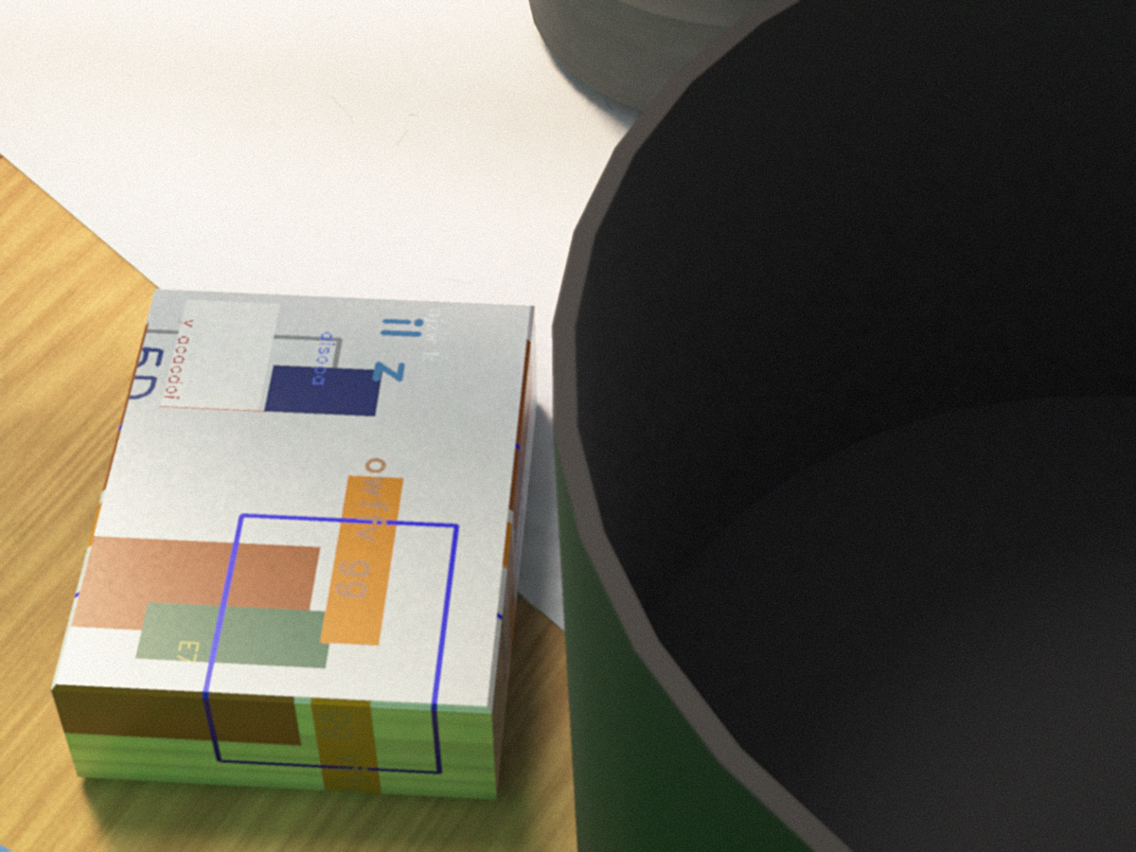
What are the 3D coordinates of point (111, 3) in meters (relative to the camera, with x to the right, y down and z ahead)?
(-0.103, -0.095, 0.520)

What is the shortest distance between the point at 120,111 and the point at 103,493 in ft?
0.43

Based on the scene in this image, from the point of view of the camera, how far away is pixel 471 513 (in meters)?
0.39

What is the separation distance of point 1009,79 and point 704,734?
0.16m

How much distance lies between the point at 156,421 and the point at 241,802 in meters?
0.07

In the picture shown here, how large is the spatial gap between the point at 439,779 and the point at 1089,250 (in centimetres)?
14.7

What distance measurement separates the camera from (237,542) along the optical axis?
38.4 centimetres

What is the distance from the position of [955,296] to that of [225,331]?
0.13 metres

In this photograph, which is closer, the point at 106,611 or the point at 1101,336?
the point at 106,611

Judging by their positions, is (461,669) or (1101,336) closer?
(461,669)

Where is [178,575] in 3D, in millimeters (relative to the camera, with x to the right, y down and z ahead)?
(-64, 25, 379)

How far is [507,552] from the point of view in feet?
1.26

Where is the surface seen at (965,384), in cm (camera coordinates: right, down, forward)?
(7.4, -0.8, 42.8)

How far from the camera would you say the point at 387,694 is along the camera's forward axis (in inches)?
14.31

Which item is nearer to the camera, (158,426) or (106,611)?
(106,611)

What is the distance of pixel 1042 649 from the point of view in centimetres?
39.6

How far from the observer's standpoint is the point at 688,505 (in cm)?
39.6

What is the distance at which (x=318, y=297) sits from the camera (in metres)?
0.42

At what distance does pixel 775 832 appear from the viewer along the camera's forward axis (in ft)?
0.82

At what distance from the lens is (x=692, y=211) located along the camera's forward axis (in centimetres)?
34.5

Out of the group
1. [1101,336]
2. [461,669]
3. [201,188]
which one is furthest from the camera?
[201,188]

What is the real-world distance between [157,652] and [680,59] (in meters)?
0.18

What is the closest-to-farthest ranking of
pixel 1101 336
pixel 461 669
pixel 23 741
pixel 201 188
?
pixel 461 669
pixel 23 741
pixel 1101 336
pixel 201 188
